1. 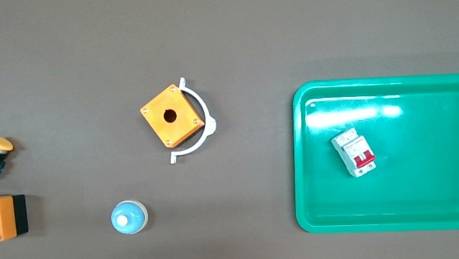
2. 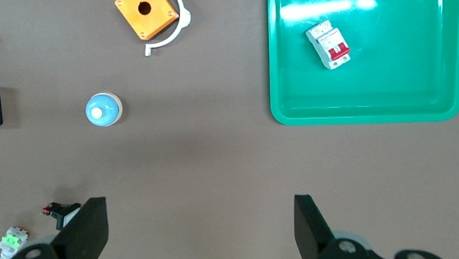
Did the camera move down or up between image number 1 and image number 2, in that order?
Down.
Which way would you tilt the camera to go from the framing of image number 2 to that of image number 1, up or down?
Up.
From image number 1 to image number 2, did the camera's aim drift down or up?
Down.
